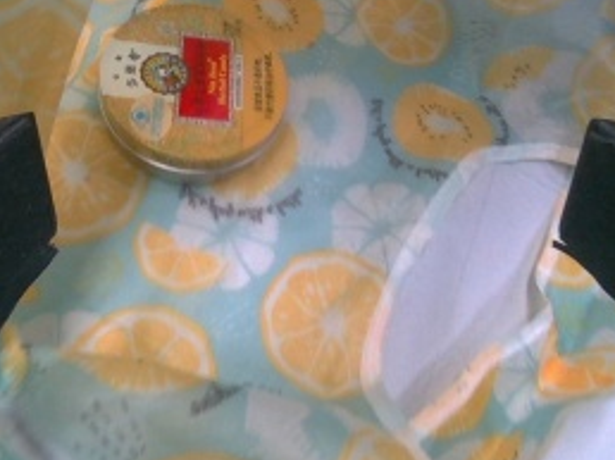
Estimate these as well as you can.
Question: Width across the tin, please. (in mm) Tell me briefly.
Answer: 69 millimeters wide.

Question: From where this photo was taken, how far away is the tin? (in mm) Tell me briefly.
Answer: About 191 millimeters.

